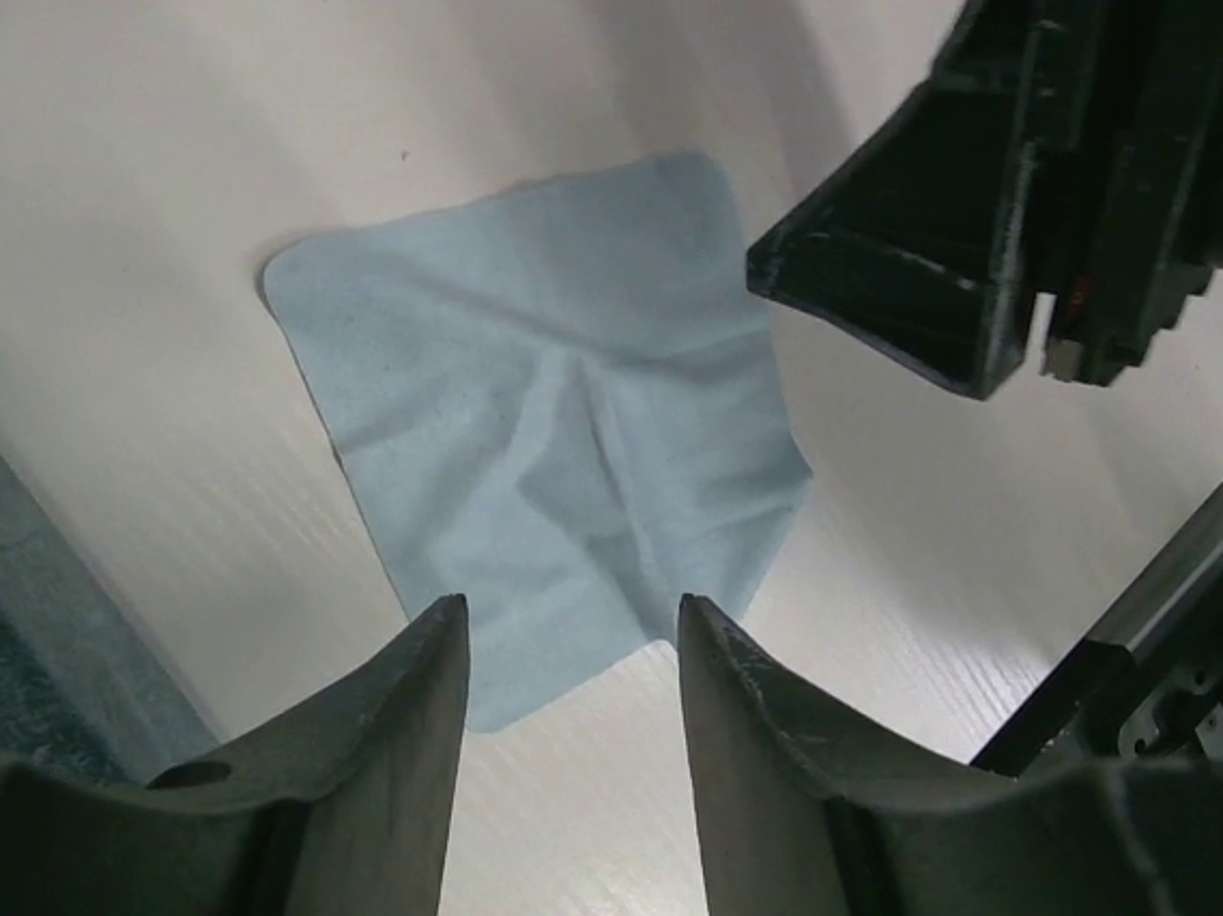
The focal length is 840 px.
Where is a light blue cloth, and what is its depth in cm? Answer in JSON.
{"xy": [540, 366], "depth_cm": 22.2}
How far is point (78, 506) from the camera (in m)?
0.185
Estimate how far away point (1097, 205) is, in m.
0.151
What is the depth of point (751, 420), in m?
0.248
